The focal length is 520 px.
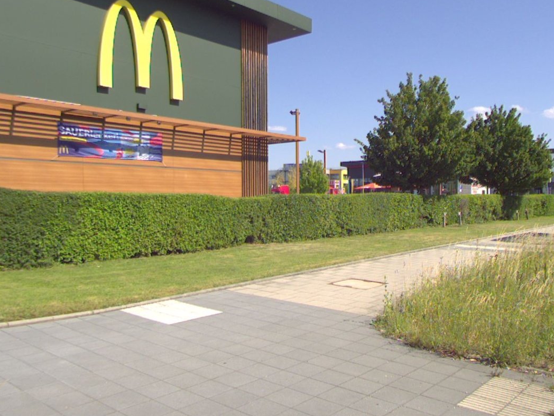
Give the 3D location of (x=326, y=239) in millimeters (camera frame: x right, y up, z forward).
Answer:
(1544, -944, 16155)

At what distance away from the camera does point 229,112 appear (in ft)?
72.3

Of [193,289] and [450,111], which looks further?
[450,111]

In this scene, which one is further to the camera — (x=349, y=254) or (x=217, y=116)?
(x=217, y=116)

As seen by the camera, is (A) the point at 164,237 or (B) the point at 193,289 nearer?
(B) the point at 193,289

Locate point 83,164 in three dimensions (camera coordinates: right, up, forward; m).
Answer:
(-6.31, 1.35, 17.29)

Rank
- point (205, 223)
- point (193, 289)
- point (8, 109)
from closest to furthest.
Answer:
point (193, 289), point (205, 223), point (8, 109)

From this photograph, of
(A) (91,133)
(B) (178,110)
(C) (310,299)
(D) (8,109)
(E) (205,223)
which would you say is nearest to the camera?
(C) (310,299)

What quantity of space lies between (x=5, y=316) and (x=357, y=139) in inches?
797

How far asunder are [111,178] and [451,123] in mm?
14050

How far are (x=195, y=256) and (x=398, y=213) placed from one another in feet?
35.7

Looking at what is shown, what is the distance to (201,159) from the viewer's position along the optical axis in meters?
20.9

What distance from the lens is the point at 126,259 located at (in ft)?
38.1

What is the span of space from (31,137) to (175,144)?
5.34m

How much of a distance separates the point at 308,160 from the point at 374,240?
105 ft

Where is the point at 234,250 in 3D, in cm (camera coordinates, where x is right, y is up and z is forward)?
(-106, -104, 1317)

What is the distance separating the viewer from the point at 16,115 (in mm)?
15756

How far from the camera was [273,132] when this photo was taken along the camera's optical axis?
74.1 feet

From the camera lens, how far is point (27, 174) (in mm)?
15991

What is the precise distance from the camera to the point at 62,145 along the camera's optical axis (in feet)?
55.0

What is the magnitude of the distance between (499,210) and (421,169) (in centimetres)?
952

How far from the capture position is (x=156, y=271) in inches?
394

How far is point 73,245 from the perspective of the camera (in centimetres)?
1087
